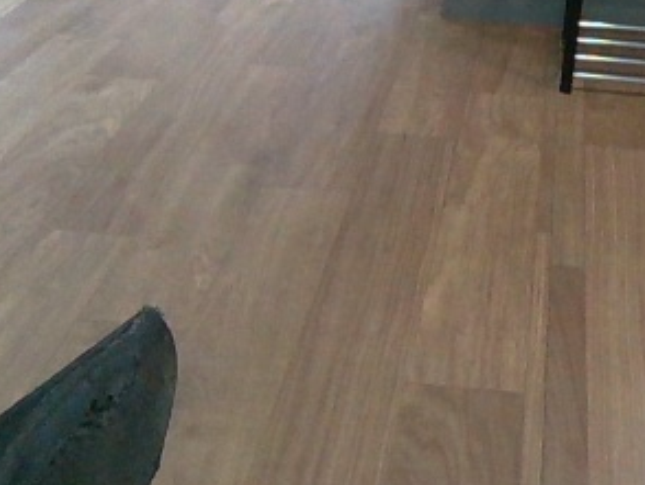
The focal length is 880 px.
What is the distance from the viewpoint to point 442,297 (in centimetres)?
86.2

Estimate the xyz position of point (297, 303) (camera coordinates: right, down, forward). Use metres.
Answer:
(-0.022, 0.058, 0.866)

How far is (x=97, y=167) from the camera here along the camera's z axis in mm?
1092

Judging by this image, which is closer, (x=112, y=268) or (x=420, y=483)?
(x=420, y=483)

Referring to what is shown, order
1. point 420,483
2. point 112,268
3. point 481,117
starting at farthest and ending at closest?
point 481,117, point 112,268, point 420,483

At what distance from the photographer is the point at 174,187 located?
1046mm

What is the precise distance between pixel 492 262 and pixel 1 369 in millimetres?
468

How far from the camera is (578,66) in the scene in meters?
1.243

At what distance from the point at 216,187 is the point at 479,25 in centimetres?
59.5

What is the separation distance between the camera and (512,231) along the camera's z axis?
0.939 meters

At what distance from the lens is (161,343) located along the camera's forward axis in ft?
0.329

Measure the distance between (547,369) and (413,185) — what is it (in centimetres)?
32.3

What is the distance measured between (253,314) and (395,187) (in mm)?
261

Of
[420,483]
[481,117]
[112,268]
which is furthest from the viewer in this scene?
[481,117]

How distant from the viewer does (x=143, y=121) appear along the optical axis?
1.182 meters

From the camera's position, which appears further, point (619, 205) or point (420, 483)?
point (619, 205)

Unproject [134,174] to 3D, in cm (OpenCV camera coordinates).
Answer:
(-21.9, -8.3, 107.3)

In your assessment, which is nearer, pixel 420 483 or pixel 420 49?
pixel 420 483

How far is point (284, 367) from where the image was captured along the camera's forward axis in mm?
801

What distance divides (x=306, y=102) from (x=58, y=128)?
1.052 feet

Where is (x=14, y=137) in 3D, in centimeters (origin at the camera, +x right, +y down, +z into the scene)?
(-38.7, -13.6, 116.4)

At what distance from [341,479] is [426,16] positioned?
0.951 metres

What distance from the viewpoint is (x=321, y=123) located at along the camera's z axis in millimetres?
1158
